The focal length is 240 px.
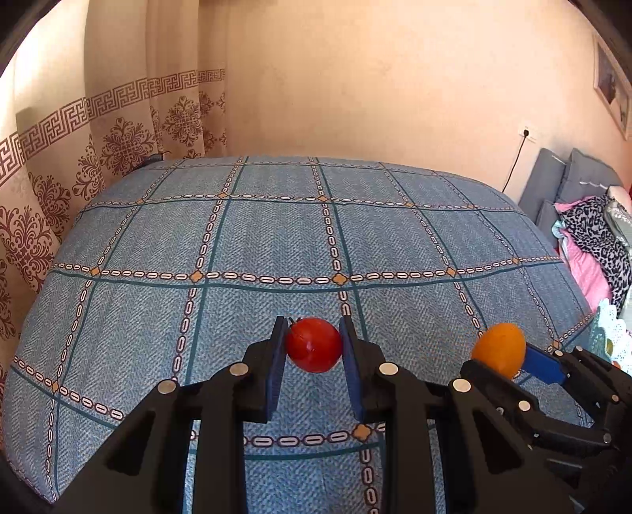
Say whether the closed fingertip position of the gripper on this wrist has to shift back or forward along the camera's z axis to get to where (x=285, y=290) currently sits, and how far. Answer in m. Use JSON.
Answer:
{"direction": "forward", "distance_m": 0.075}

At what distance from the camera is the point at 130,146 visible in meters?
0.37

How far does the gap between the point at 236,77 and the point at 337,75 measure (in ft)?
1.32

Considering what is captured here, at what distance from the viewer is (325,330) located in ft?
0.36

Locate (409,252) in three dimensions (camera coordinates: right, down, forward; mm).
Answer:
(105, -10, 252)

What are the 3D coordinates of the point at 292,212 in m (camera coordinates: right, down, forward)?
(-0.025, -0.058, 0.281)

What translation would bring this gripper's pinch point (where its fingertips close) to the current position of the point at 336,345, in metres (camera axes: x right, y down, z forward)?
(0.011, 0.004, -0.021)

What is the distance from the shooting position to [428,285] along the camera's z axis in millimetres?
224

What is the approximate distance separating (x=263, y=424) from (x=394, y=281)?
16.8 cm

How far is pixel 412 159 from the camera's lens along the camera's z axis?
3.311ft

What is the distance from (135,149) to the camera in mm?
380

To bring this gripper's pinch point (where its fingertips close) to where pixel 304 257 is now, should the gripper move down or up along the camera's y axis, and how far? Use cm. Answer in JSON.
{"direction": "up", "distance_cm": 3.9}

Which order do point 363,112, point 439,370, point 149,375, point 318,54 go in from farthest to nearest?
point 363,112 → point 318,54 → point 439,370 → point 149,375

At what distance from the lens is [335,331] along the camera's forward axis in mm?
113

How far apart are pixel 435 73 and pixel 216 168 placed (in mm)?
1007

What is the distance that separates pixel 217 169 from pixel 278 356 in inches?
14.10

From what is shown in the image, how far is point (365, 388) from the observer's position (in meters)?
0.07

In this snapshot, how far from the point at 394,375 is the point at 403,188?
0.35 metres

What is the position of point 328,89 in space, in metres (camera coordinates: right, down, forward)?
(0.059, -0.690, 0.801)

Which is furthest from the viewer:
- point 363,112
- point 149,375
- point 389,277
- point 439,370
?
point 363,112

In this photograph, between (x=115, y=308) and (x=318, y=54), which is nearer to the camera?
(x=115, y=308)

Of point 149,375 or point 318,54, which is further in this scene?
point 318,54

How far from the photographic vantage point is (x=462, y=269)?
243 millimetres

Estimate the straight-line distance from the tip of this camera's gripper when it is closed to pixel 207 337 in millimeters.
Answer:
85

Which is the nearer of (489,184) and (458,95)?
(458,95)

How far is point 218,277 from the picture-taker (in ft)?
0.66

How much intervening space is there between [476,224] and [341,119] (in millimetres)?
806
